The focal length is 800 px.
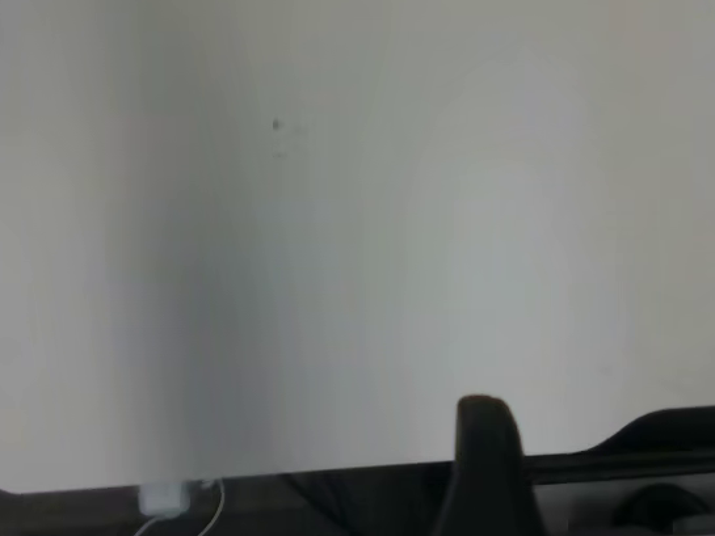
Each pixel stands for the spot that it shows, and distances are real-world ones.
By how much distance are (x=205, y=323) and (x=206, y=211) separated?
0.239 feet

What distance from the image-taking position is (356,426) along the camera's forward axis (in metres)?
0.530

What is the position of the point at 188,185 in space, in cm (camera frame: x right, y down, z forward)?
(-10.9, -5.4, 52.1)

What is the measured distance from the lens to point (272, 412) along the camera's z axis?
0.530 m

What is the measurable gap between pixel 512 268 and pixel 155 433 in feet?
0.845

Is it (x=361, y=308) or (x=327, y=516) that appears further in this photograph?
(x=327, y=516)

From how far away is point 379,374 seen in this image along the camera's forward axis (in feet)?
1.730

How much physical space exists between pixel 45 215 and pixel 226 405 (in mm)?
169

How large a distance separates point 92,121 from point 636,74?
0.349 meters

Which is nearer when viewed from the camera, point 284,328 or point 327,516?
point 284,328

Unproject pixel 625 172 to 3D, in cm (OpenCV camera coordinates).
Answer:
(17.2, -6.2, 51.9)

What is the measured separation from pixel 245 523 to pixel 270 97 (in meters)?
0.979

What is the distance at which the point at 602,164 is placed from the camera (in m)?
0.519

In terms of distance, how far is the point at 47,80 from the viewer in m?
0.518

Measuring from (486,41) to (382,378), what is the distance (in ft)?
0.747

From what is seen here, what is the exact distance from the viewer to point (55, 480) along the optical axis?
0.533 meters

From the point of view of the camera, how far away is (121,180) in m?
0.522

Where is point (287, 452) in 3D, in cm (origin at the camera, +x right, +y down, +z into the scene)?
(-4.6, 12.2, 53.1)

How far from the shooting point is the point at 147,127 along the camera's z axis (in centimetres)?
51.9

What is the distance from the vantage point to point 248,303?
1.724 ft
